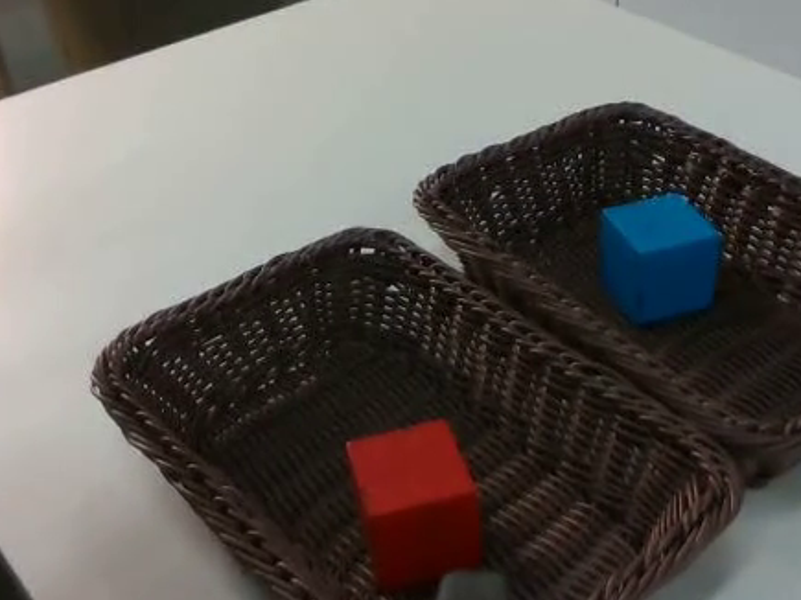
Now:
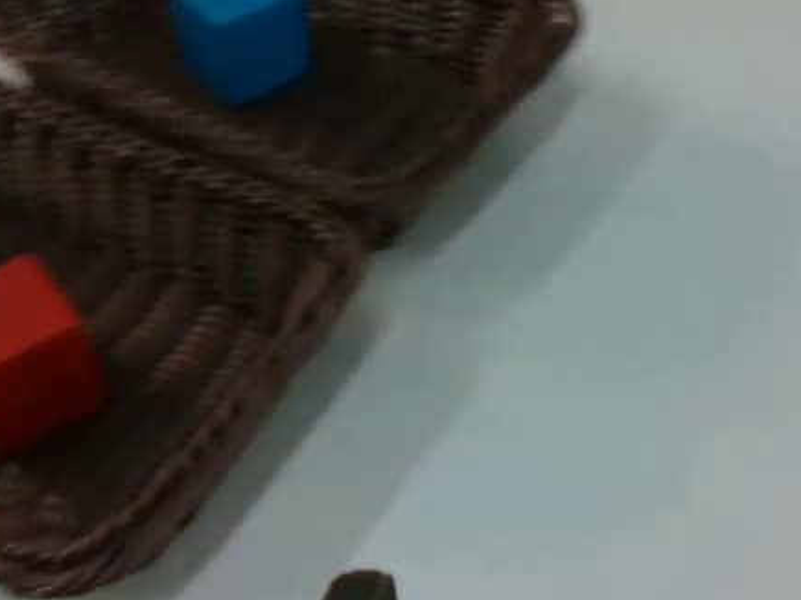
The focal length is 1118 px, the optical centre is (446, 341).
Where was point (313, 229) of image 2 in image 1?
[697, 457]
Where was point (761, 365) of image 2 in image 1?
out of view
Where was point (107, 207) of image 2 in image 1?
[512, 392]
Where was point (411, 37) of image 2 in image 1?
out of view
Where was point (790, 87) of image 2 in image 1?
out of view
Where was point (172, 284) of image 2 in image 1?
[550, 472]
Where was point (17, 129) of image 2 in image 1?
[454, 310]
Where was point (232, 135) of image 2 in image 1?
[638, 354]
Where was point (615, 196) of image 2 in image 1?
out of view
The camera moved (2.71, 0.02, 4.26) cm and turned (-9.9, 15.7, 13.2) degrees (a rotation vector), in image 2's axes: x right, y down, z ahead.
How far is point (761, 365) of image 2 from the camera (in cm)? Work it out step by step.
Same point in image 1: out of view, so can't triangulate
Depth by eye ≈ 49.7 cm
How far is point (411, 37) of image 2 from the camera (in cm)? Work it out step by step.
Same point in image 1: out of view, so can't triangulate
Depth by eye ≈ 62.2 cm
